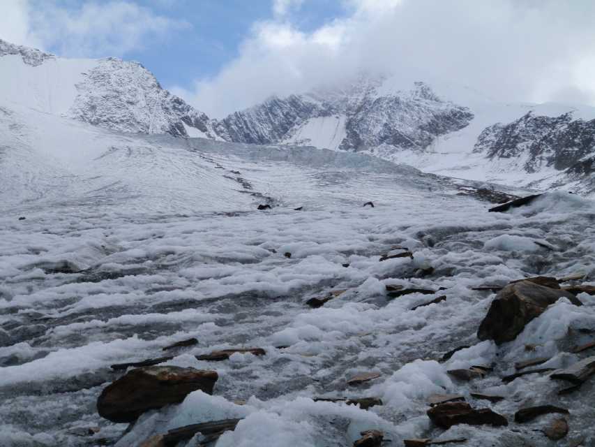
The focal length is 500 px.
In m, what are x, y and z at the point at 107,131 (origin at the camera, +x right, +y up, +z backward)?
(-15.03, 7.24, -39.44)

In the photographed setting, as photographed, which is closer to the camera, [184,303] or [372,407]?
[372,407]

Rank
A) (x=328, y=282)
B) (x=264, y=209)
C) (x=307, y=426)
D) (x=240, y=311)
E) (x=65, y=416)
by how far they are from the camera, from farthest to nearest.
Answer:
(x=264, y=209), (x=328, y=282), (x=240, y=311), (x=65, y=416), (x=307, y=426)

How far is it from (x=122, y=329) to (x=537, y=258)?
557 centimetres

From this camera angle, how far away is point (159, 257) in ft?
28.2

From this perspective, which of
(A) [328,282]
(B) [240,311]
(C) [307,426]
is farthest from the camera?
(A) [328,282]

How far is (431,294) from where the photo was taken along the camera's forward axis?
568 cm

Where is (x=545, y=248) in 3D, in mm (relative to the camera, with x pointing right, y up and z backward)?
(3725, -383, -7516)

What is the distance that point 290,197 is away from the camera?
834 inches

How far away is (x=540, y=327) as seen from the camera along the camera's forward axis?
12.8ft

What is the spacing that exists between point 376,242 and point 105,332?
5.56 meters

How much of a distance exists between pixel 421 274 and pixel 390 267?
514mm

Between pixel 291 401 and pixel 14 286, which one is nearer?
pixel 291 401

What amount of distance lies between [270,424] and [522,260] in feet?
17.8

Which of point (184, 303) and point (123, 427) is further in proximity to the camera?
point (184, 303)

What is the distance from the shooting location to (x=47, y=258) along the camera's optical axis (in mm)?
8008

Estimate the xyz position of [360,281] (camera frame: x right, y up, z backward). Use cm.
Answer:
(85, -78, -667)

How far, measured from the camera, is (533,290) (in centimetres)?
439

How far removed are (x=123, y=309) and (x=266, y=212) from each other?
10.0 metres

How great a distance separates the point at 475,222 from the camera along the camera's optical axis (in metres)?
10.2

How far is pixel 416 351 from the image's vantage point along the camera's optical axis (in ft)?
14.3

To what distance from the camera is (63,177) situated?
24.1 m

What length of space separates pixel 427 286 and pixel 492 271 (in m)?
1.00
